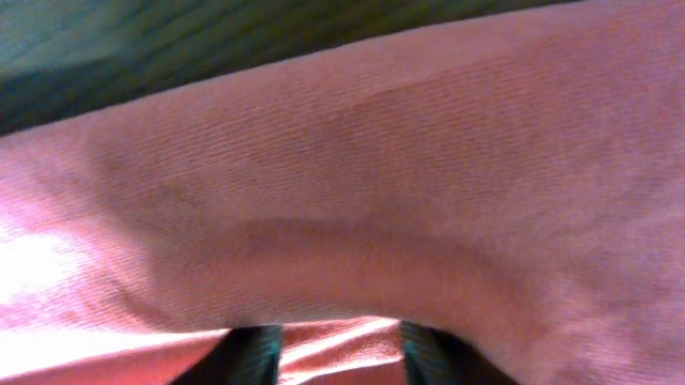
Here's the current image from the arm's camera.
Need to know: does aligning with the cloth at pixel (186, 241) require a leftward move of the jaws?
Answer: Yes
